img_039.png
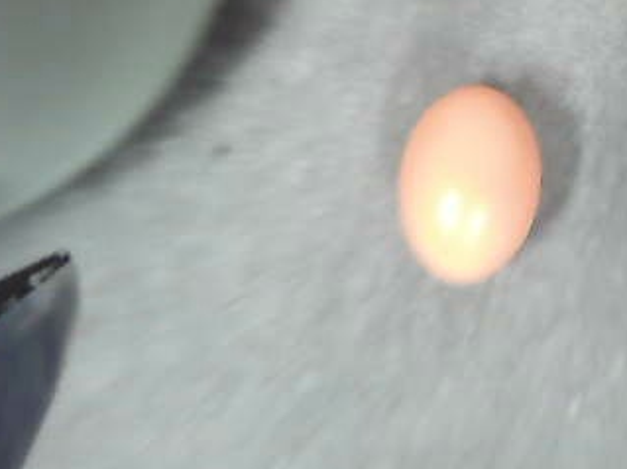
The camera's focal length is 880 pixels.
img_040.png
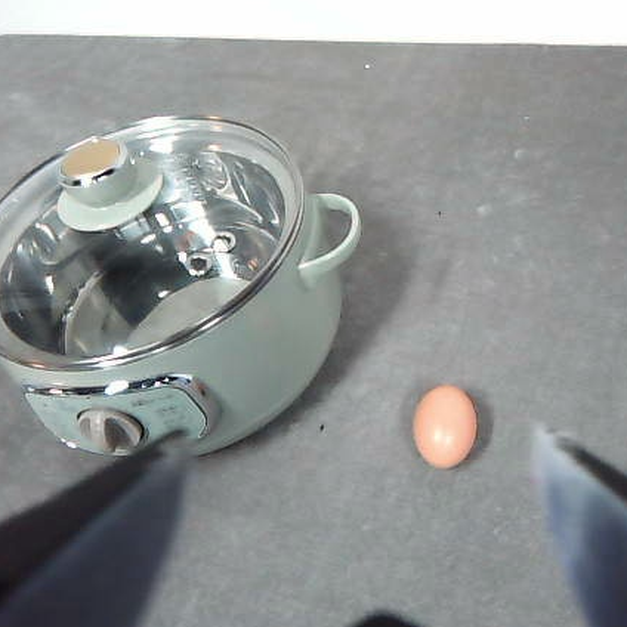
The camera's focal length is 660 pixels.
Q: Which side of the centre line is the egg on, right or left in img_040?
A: Right
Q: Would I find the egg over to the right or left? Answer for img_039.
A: Right
